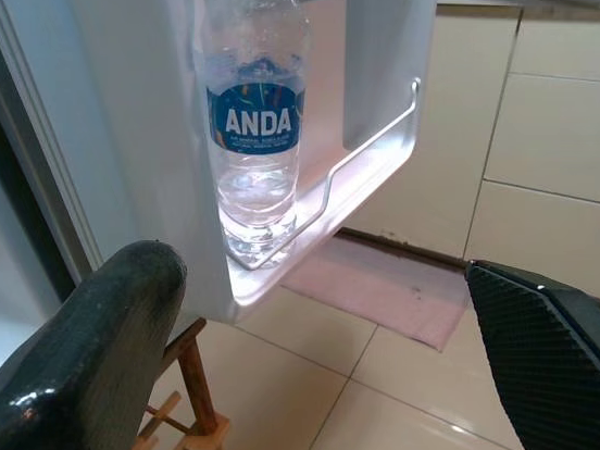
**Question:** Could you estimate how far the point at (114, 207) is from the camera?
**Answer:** Its depth is about 24.4 cm.

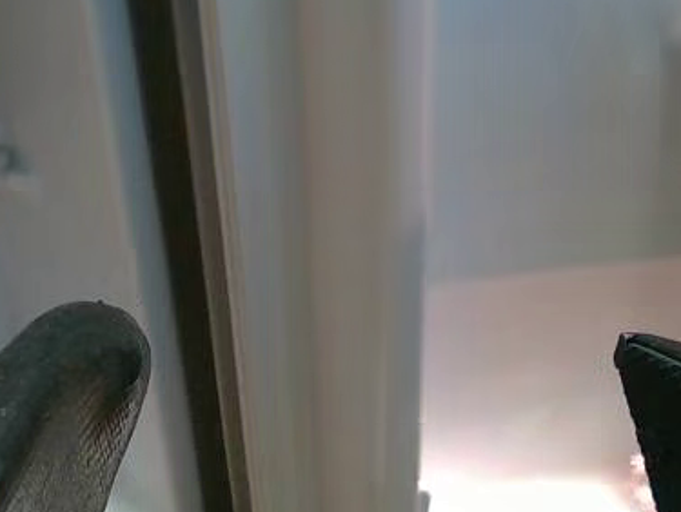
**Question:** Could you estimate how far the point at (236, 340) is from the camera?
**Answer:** Its depth is about 28.8 cm.

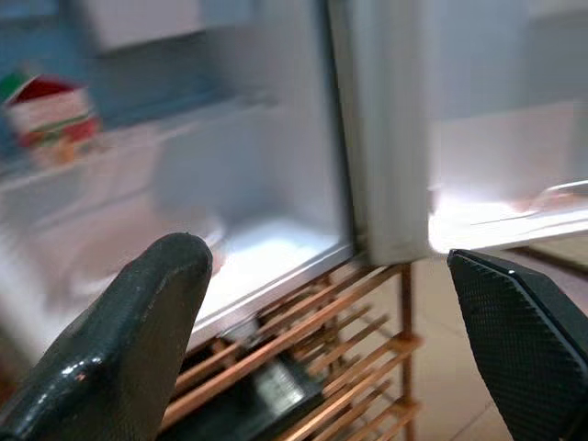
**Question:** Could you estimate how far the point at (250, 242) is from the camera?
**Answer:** Its depth is about 54.9 cm.

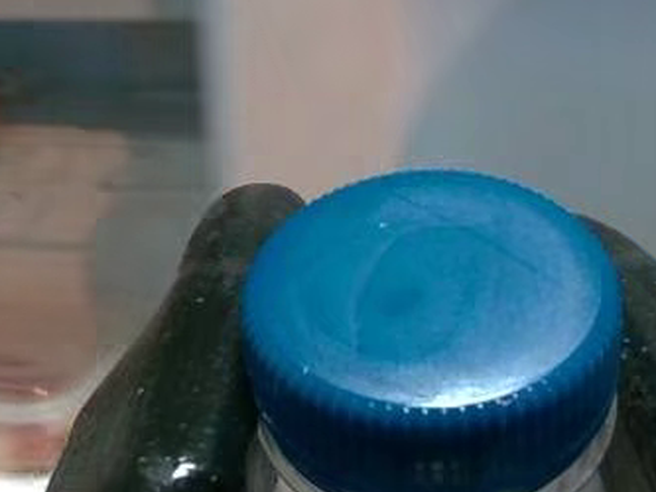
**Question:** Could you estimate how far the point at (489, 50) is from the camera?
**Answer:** Its depth is about 22.0 cm.

